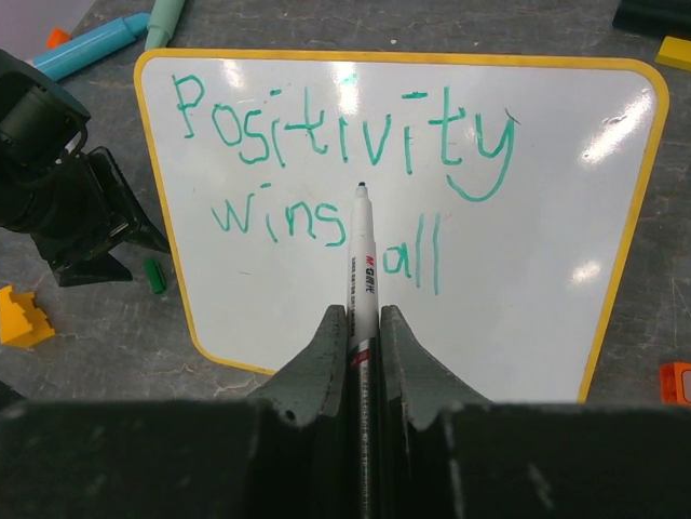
Operator: How much distance separates the camera from the spot at (80, 184)?
[a] 0.417 meters [b] 0.115 meters [c] 0.795 meters [d] 0.219 meters
Robot: [a]
Operator: How much distance separates the camera from the spot at (559, 293)?
[a] 0.452 meters [b] 0.672 meters [c] 0.304 meters
Robot: [c]
Operator: How much distance separates the camera from the spot at (348, 313)?
[a] 0.134 meters [b] 0.241 meters
Robot: [a]
